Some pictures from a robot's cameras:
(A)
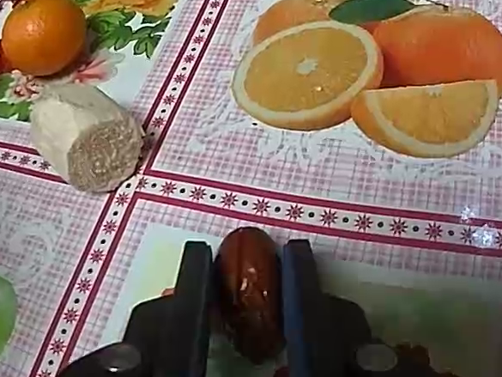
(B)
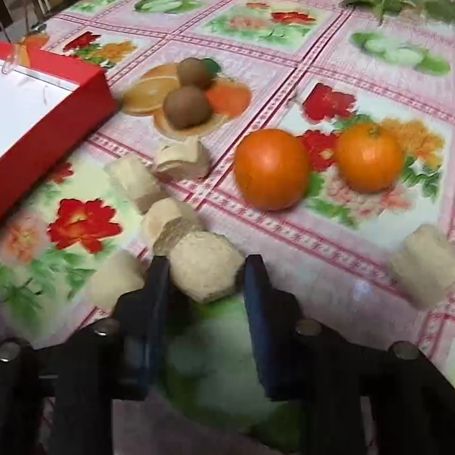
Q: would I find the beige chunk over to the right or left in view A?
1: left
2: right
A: 1
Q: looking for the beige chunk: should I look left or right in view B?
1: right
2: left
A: 1
